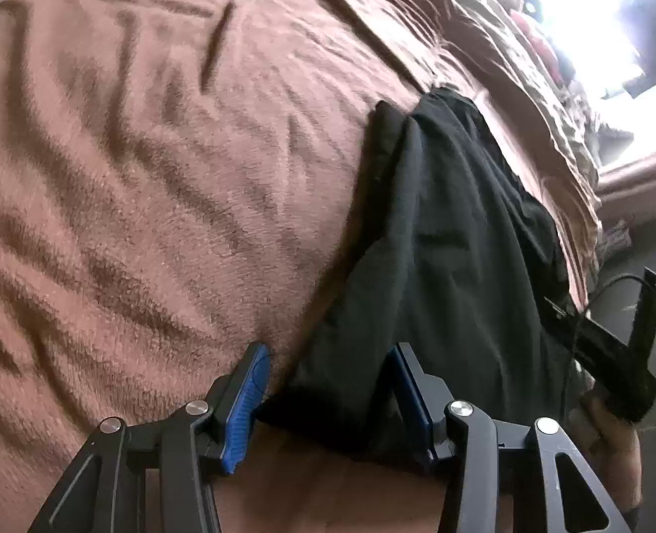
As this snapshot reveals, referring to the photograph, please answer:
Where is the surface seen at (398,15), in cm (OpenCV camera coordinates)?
(11.9, -42.3, 37.6)

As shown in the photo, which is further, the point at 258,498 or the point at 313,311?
the point at 313,311

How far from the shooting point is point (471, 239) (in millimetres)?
168

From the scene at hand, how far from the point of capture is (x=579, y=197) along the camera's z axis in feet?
2.09

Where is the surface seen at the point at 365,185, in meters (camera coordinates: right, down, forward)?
(0.022, -0.048, 0.178)

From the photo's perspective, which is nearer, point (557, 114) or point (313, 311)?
point (313, 311)

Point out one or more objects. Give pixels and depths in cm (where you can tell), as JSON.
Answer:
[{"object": "brown fleece blanket", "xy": [127, 149], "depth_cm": 9.8}, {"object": "garment", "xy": [450, 243], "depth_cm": 16.1}, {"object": "bright window", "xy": [589, 5]}]

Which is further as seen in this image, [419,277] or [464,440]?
[419,277]

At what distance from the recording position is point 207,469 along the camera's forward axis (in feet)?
0.20

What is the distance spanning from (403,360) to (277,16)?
26.0 centimetres

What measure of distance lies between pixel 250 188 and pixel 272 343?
0.07 meters

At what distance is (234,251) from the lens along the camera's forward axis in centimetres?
11.8

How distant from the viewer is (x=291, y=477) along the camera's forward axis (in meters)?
0.10

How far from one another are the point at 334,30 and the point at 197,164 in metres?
0.22

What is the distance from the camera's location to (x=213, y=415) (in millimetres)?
73

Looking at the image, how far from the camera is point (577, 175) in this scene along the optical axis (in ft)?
2.35

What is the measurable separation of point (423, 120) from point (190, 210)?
170mm

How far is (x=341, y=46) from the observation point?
0.22m
